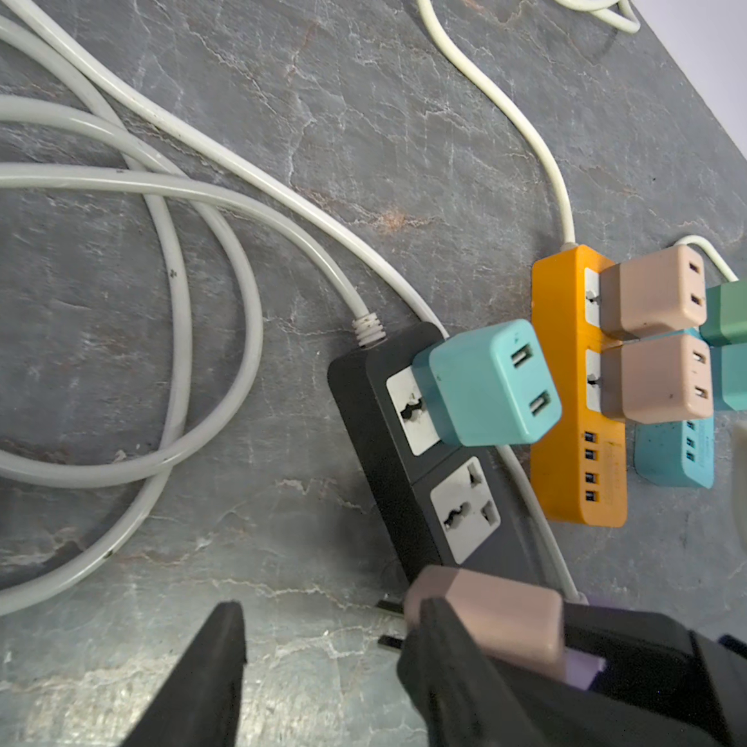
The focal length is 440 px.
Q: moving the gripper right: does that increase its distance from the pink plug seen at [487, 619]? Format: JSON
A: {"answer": false}
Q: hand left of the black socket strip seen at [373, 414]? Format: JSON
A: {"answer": true}
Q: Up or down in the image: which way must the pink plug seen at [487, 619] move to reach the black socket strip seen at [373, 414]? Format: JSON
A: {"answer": "up"}
